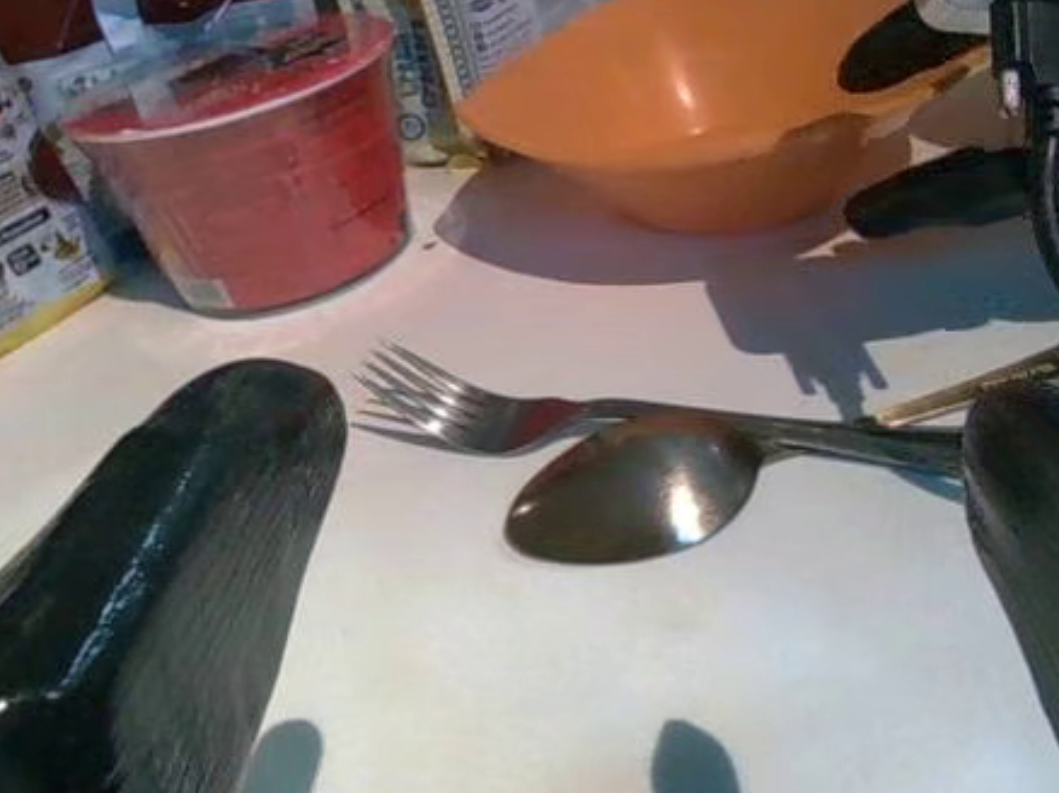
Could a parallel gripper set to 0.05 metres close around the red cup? no
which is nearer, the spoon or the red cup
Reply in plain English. Of the red cup and the spoon, the one nearer the lens is the spoon.
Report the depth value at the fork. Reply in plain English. In this image, the depth of the fork is roughly 0.292 metres.
